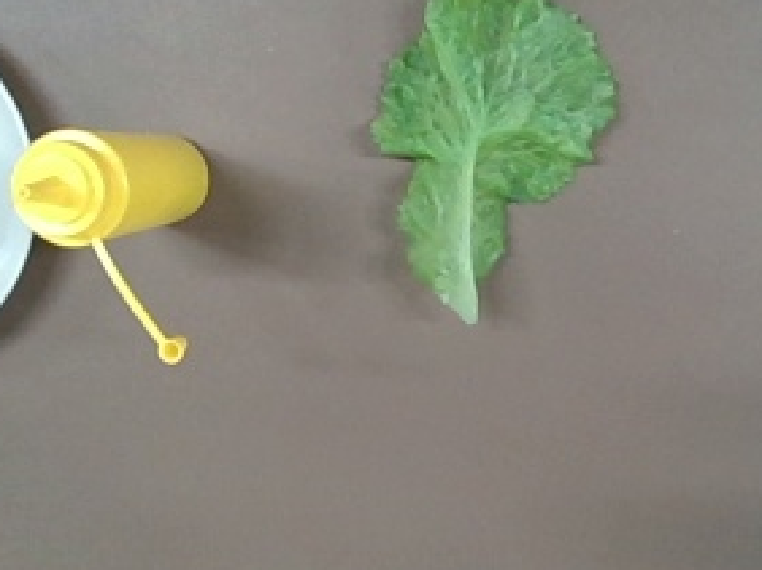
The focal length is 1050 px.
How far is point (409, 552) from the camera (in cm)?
58.0
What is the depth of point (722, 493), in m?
0.570
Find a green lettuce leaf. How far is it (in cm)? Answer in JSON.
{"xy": [498, 98], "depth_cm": 53.4}
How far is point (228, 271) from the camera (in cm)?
56.8
